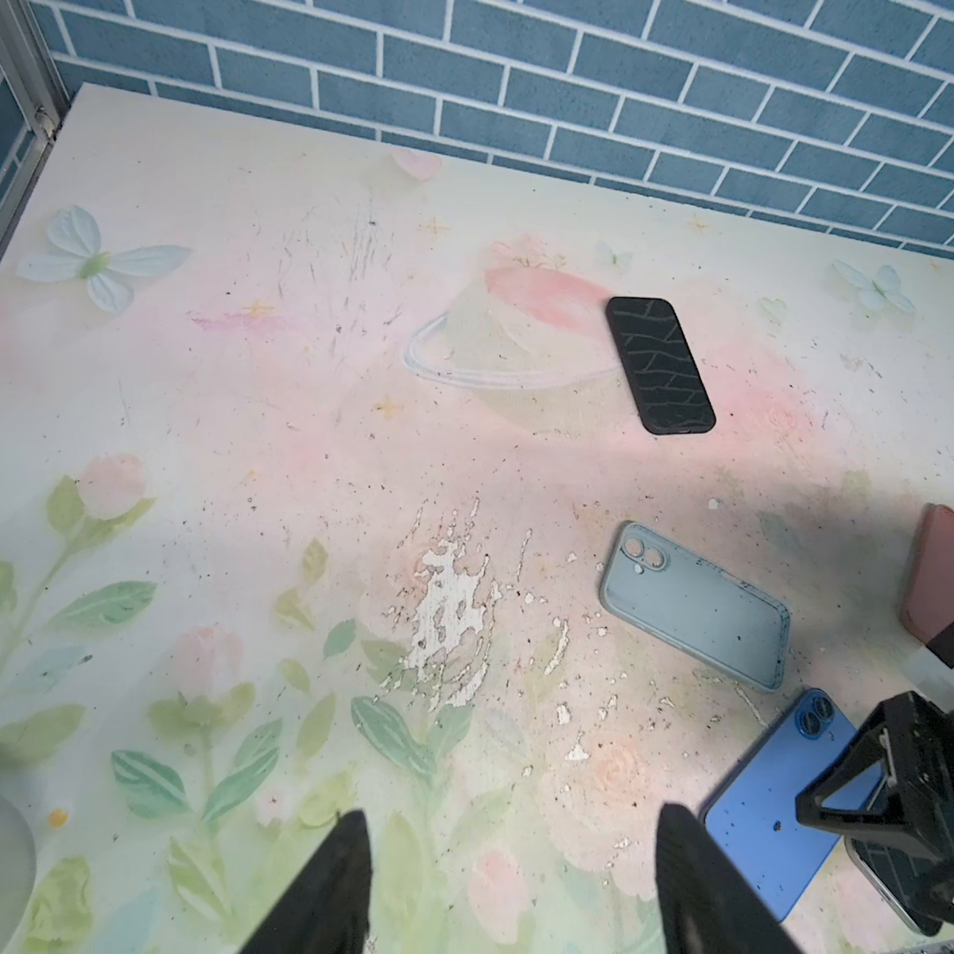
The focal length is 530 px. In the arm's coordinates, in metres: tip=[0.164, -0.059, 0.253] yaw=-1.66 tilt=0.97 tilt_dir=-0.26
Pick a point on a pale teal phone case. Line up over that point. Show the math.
Pale teal phone case: pixel (693, 606)
Where the gripper would land: (397, 827)
Error right in the image: about 0.214 m
Error up in the image: about 0.139 m
Image right, in the arm's axes = (cos(yaw), sin(yaw)) = (cos(-1.66), sin(-1.66)) = (-0.089, -0.996)
Image up, in the arm's axes = (-sin(yaw), cos(yaw)) = (0.996, -0.089)
Move = error right * image right + error up * image up = 0.214 * (-0.089, -0.996) + 0.139 * (0.996, -0.089) = (0.119, -0.226) m
Target = tip + move = (0.164, -0.059) + (0.119, -0.226) = (0.283, -0.285) m
Distance to move = sqrt(0.119^2 + (-0.226)^2) = 0.255 m
Already lined up (within 0.02 m)? 0.255 >= 0.02, so no
